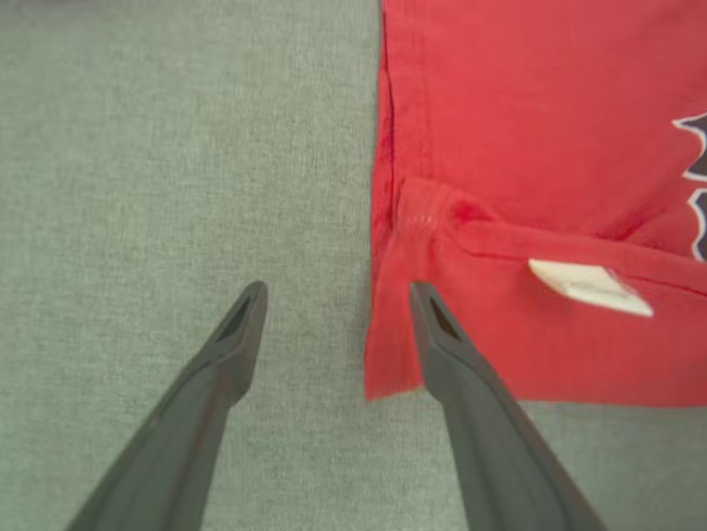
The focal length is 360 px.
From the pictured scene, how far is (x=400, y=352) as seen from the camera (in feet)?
0.435

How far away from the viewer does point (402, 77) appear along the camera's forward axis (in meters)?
0.156

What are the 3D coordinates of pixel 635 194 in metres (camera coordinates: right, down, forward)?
(0.119, -0.030, 0.154)

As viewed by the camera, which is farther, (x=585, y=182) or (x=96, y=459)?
(x=585, y=182)

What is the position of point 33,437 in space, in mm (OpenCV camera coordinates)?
(-115, 62, 120)

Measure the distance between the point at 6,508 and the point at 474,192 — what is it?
0.207m

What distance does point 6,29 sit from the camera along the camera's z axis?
0.151m

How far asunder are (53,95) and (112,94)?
0.086ft

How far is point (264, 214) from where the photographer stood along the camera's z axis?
140 mm

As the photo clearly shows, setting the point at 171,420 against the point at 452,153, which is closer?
the point at 171,420

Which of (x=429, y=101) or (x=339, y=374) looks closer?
(x=339, y=374)

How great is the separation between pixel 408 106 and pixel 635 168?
0.103m

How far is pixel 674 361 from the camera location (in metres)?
0.135

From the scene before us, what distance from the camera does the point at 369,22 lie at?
168 mm

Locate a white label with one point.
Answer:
(589, 288)

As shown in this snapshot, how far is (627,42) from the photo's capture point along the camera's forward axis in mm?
185

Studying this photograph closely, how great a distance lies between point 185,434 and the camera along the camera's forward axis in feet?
0.198

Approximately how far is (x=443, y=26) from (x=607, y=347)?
0.516 feet
